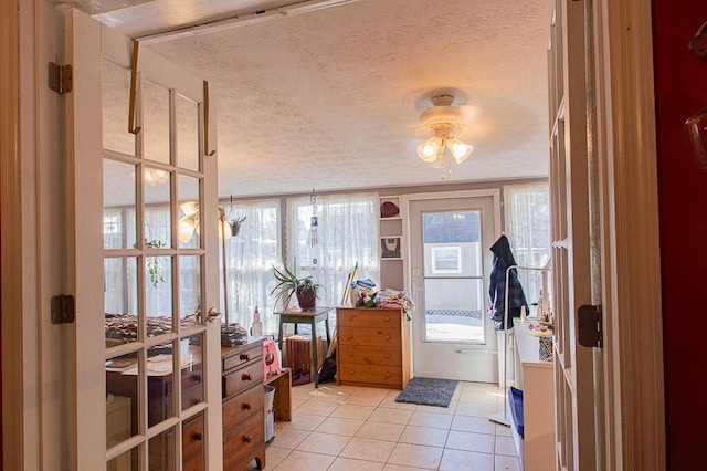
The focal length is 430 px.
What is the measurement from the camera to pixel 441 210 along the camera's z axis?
4805 millimetres

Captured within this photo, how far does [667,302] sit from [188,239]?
4.99 feet

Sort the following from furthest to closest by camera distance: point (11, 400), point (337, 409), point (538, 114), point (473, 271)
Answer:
point (473, 271), point (337, 409), point (538, 114), point (11, 400)

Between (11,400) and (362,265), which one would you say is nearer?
(11,400)

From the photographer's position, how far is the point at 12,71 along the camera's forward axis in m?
1.12

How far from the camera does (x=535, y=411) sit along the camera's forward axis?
225 centimetres

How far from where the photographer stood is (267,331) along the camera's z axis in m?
5.53

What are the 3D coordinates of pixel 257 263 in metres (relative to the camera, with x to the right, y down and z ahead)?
(-1.22, 0.36, 5.51)

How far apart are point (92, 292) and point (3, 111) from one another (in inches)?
20.7

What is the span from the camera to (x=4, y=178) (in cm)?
111

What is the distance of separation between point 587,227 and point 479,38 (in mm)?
973

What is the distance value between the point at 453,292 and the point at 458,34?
355cm

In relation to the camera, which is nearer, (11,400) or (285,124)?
(11,400)

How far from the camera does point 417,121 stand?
2527 millimetres

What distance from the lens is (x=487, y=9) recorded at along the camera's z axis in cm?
140

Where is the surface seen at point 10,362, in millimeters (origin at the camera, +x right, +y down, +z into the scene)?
(-876, 323, 1105)

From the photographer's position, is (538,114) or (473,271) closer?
(538,114)

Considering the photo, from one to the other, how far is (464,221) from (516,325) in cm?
147

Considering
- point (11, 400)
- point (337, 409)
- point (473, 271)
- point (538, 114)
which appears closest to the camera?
point (11, 400)

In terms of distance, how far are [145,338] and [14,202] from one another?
0.59 m

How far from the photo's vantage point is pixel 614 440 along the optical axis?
2.66 ft

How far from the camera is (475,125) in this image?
2678 millimetres

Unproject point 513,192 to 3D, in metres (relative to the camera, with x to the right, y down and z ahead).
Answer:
(1.68, -0.45, 4.55)
